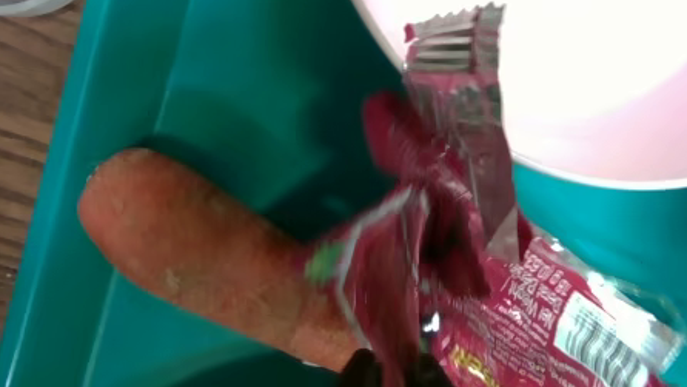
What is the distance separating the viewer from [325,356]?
11.6cm

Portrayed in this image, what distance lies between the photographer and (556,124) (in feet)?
0.386

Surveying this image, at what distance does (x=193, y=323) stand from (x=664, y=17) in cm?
14.7

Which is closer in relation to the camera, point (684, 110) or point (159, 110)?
point (684, 110)

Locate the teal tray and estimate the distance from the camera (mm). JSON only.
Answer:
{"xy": [133, 102], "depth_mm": 126}

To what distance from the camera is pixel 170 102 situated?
5.17 inches

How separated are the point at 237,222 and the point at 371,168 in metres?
0.038

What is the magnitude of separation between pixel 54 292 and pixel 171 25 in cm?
7.2

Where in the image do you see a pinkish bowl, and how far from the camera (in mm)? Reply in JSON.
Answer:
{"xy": [626, 43], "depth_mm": 120}

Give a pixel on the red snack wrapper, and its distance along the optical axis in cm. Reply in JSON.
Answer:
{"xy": [519, 335], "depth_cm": 11.9}

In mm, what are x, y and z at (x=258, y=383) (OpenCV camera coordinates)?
(-24, 54, 144)

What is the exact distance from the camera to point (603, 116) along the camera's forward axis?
0.119 metres

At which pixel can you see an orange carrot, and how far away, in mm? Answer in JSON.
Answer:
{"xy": [194, 252], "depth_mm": 110}

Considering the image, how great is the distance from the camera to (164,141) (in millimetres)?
133

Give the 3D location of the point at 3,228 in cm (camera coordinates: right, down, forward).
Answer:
(-8.8, 0.9, 14.0)

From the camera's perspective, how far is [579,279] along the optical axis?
0.417ft

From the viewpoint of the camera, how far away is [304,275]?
4.59 inches

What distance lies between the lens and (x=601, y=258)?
137 millimetres

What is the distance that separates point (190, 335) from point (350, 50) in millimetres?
88

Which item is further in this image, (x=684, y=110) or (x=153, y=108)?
(x=153, y=108)
